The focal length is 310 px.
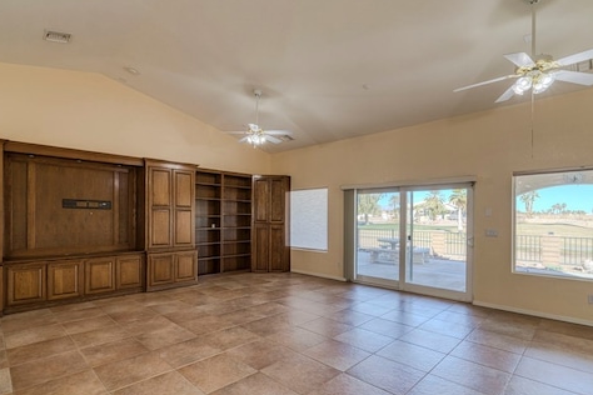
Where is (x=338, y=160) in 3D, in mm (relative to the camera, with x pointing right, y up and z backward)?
(975, 841, -7503)

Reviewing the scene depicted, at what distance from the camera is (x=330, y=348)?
11.3 ft

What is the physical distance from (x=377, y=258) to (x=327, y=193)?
198 centimetres

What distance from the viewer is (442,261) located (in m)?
5.91

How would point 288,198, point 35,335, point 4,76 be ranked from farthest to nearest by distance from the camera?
point 288,198, point 4,76, point 35,335

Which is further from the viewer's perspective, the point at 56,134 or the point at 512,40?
the point at 56,134

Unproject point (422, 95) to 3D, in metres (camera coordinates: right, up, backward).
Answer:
(1.98, 1.59, -5.14)

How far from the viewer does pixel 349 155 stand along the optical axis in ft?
23.9

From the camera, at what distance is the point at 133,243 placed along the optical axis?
20.4 feet

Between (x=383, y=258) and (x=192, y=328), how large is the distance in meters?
4.28

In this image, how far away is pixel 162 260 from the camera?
6.11 m

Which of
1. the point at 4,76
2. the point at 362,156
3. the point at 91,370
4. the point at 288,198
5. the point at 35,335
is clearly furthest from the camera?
the point at 288,198

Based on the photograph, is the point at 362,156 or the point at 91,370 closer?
the point at 91,370

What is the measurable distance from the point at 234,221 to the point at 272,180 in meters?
1.52

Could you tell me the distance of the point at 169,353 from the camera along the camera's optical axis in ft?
10.6

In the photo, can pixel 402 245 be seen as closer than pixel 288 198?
Yes

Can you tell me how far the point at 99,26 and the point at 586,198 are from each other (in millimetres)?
7220

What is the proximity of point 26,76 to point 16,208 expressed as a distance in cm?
220

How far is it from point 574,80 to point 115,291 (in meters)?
7.11

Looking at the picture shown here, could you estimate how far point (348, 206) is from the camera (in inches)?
285

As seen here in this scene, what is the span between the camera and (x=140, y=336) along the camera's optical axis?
3.65m

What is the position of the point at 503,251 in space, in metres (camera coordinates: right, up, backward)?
(3.35, -0.91, -5.15)

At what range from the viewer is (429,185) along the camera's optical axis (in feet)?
19.7
